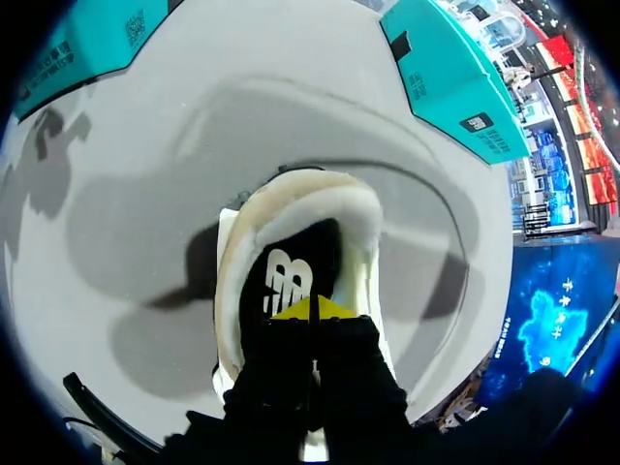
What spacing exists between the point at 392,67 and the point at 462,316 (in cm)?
47.9

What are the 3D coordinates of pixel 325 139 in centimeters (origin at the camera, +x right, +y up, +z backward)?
(1.1, 8.4, -19.6)

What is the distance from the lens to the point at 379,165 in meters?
0.221

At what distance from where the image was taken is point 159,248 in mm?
132

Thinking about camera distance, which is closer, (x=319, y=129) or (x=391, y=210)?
(x=319, y=129)

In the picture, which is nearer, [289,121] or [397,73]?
[289,121]

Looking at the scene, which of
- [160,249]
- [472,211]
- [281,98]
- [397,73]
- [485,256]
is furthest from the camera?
[485,256]

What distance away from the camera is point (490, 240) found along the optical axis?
363mm

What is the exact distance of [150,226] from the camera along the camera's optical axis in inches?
5.10

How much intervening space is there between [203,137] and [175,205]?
0.211 ft

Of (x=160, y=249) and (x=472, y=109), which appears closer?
(x=160, y=249)

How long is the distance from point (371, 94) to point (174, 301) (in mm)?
320

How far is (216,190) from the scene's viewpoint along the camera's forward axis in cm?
15.4

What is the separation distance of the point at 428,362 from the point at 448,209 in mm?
262

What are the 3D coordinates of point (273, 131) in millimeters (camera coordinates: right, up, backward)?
(-38, 86, -176)

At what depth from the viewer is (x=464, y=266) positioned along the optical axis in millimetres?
295

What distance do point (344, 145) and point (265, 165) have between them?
0.086 m

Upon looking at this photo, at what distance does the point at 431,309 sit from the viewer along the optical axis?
25.1 centimetres

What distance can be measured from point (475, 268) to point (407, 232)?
24.4cm

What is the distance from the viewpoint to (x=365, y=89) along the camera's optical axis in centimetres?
22.6

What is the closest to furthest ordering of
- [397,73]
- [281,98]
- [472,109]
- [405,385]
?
[281,98] < [472,109] < [405,385] < [397,73]

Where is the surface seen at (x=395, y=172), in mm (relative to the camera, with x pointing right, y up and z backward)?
(99, 61, -232)

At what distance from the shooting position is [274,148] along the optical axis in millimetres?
176
